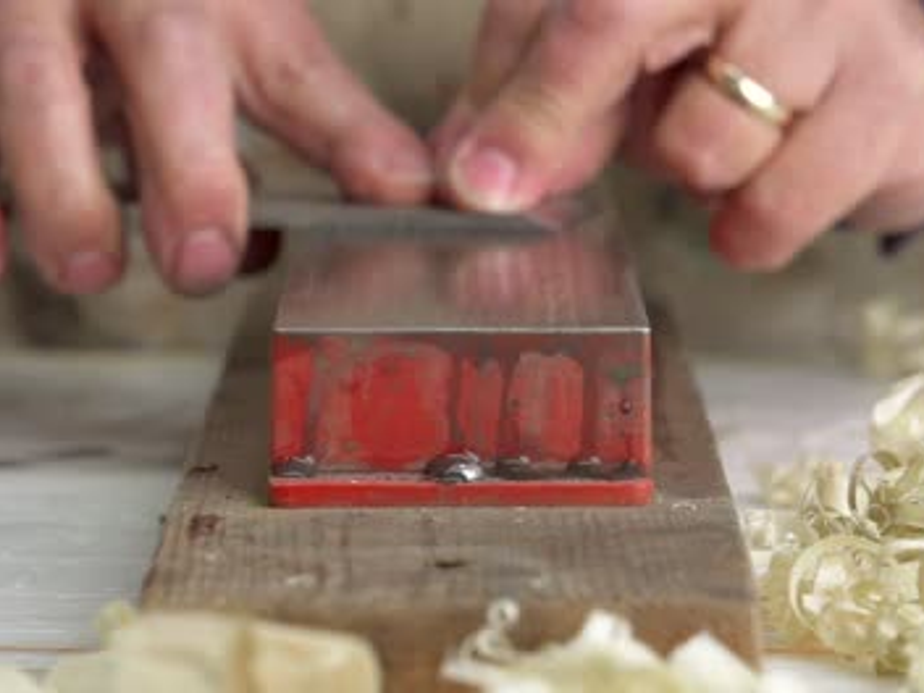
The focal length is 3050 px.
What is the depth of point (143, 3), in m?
0.63
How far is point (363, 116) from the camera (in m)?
0.66
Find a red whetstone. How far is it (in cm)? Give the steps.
Pixel: (463, 374)
Edge pixels: (274, 381), (649, 363)
Size in the image = √((649 − 274)² + (381 − 363)²) = 375 px
Actual size ≈ 6.4 cm
Distance = focal length × actual size ÷ size in the image = 3050 × 6.4 ÷ 375 = 52.1 cm
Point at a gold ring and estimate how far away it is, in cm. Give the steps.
Pixel: (746, 90)
Edge pixels: (707, 61), (788, 122)
Size in the image = √((788 − 707)² + (122 − 61)²) = 101 px
Actual size ≈ 2.1 cm
Distance = focal length × actual size ÷ size in the image = 3050 × 2.1 ÷ 101 = 63.4 cm
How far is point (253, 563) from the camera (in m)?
0.50
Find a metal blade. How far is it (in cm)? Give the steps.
Pixel: (389, 221)
Edge pixels: (250, 213), (552, 229)
Size in the image = √((552 − 250)² + (229 − 213)²) = 302 px
Actual size ≈ 6.2 cm
Distance = focal length × actual size ÷ size in the image = 3050 × 6.2 ÷ 302 = 62.6 cm
